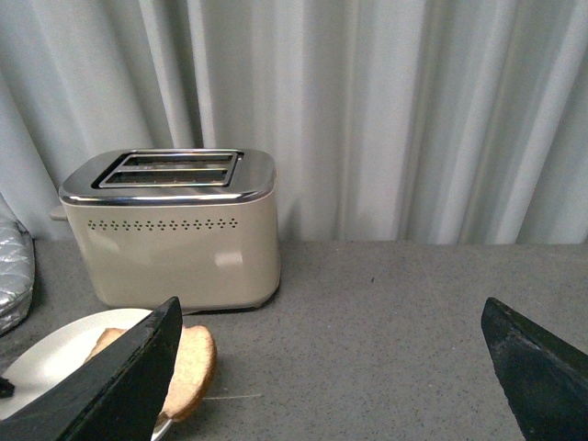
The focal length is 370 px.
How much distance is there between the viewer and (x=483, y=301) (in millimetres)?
505

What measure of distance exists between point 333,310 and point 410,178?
0.263 m

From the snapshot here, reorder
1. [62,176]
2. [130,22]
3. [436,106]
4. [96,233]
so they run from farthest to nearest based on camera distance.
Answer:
1. [62,176]
2. [436,106]
3. [130,22]
4. [96,233]

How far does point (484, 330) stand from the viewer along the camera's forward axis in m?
0.099

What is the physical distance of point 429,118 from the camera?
0.567 m

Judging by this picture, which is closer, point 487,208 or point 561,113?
point 561,113

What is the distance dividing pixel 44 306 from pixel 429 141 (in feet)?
2.050

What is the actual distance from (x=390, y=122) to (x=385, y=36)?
0.383ft

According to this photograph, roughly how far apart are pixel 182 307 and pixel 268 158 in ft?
0.741

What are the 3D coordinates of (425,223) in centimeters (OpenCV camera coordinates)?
(23.5, -0.2, 65.3)

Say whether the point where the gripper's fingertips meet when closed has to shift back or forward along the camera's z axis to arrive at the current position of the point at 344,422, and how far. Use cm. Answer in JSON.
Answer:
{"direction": "forward", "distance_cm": 25.8}

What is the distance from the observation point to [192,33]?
1.608 ft

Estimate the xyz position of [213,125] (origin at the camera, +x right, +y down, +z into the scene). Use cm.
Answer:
(-12.4, -15.3, 55.9)

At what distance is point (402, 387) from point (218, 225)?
0.876ft

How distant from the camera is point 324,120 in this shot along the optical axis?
22.20 inches

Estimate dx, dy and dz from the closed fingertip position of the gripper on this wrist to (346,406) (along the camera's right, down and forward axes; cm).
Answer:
(4.6, 16.3, 27.2)

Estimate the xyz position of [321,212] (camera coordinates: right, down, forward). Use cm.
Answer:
(4.7, -2.2, 64.5)

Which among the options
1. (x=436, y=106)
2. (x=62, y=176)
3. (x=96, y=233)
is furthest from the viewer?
(x=62, y=176)

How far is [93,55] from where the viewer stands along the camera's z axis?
488 mm

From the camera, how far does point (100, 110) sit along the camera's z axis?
1.722 feet

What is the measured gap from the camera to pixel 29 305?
49.7 centimetres

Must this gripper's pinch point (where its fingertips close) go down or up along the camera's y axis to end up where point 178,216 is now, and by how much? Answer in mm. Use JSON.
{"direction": "up", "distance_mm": 32}

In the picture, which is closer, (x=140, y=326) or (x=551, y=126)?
(x=140, y=326)

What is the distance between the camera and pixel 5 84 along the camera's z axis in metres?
0.525

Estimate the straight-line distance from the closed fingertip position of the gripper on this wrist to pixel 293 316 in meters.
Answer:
0.395

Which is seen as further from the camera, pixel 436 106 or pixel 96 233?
pixel 436 106

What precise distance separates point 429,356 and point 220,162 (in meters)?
0.357
